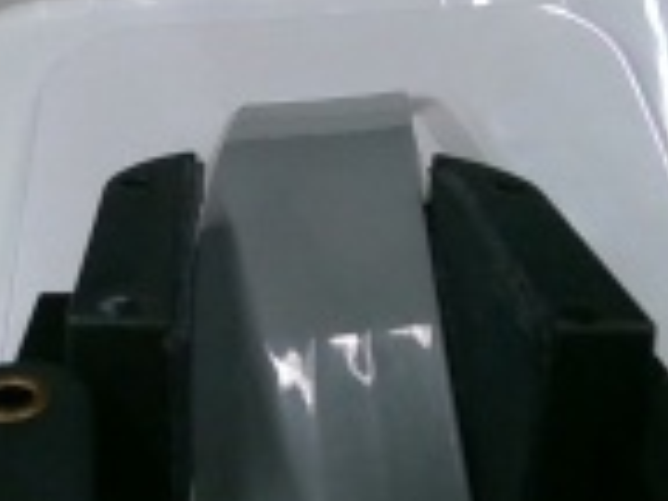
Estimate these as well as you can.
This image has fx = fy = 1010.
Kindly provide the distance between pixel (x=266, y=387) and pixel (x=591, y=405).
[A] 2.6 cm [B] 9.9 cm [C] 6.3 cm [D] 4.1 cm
[A]
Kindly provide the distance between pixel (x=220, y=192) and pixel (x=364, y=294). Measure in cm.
1.9 cm.
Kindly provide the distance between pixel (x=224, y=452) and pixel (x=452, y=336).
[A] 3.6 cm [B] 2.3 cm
[B]
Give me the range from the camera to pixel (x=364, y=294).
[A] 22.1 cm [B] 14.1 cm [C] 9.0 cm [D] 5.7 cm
[C]
